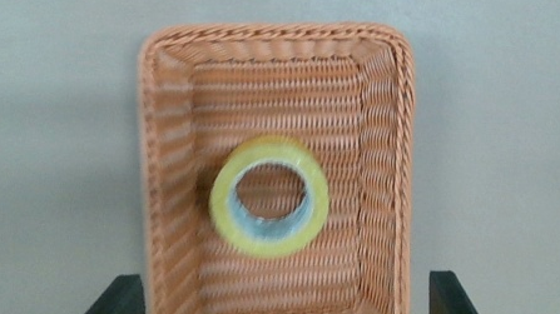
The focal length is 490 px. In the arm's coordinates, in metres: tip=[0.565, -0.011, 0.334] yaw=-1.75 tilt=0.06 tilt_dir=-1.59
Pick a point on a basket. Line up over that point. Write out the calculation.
Basket: at (382, 178)
Going straight down, the gripper lands at: (286, 129)
Offset right in the picture ≈ 0.093 m
Offset up in the picture ≈ -0.045 m
Picture right, in the arm's axes = (cos(yaw), sin(yaw)) = (cos(-1.75), sin(-1.75)) = (-0.178, -0.984)
Picture up, in the arm's axes = (-sin(yaw), cos(yaw)) = (0.984, -0.178)
Move = offset right · picture right + offset up · picture up = 0.093 · (-0.178, -0.984) + (-0.045) · (0.984, -0.178) = (-0.061, -0.084) m
New position = tip + move = (0.565, -0.011) + (-0.061, -0.084) = (0.504, -0.095) m
Length of the move = √((-0.061)² + (-0.084)²) = 0.104 m
Lined up to begin with (within 0.02 m)? 0.104 ≥ 0.02, so no
